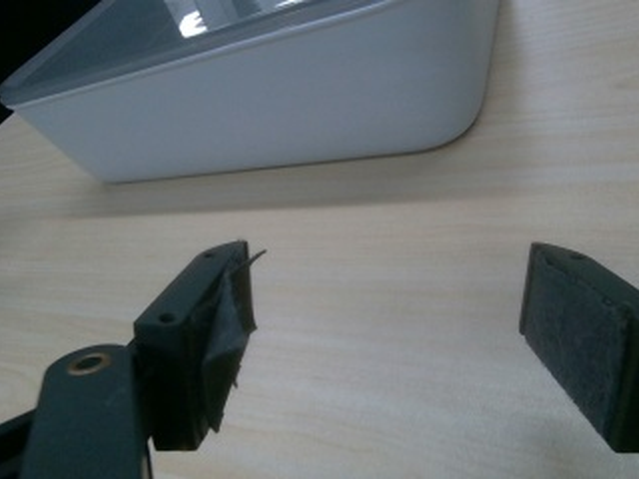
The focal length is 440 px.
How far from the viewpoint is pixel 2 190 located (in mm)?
412

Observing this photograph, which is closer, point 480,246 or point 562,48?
point 480,246

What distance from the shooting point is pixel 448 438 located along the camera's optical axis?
0.138 m

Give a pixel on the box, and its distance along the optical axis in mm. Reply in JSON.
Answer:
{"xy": [274, 90], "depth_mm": 219}

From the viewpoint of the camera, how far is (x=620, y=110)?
19.2 centimetres

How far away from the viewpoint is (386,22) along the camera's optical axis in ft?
0.579

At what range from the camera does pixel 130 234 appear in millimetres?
284

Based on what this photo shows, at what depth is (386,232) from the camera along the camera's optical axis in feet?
0.662

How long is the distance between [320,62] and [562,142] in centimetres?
11.7

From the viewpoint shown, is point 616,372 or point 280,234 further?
point 280,234

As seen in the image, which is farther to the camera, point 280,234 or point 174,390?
point 280,234

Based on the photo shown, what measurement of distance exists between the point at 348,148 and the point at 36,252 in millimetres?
236

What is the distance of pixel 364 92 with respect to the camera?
20.6 cm

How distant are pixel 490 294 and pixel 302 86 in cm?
13.1

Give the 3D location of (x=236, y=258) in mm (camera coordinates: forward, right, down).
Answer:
(93, -17, 4)

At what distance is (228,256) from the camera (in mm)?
91

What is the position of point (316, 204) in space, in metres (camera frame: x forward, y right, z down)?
(0.233, -0.001, -0.019)

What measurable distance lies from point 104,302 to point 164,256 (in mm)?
41
